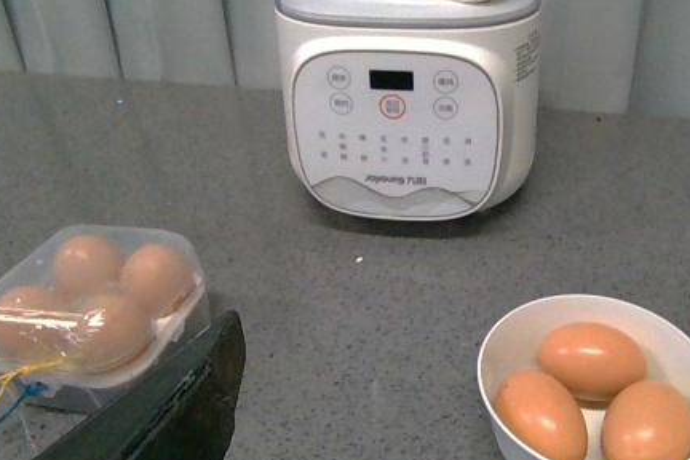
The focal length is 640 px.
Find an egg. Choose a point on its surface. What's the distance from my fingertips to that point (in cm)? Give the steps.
Where the fingertips would meet: at (490, 328), depth ≈ 10.0 cm
Egg: at (537, 408), depth ≈ 31.3 cm
Forward = object depth - fingertip depth = 31.3 - 10.0 = 21.3 cm
Right of the fingertips ≈ 4.0 cm
Down from the fingertips ≈ 8.7 cm
Total distance = √(forward² + right² + down²) = √(21.3² + 4.0² + 8.7²) = 23.4 cm
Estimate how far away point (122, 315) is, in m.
0.356
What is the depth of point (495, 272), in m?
0.472
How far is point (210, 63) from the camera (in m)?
0.769
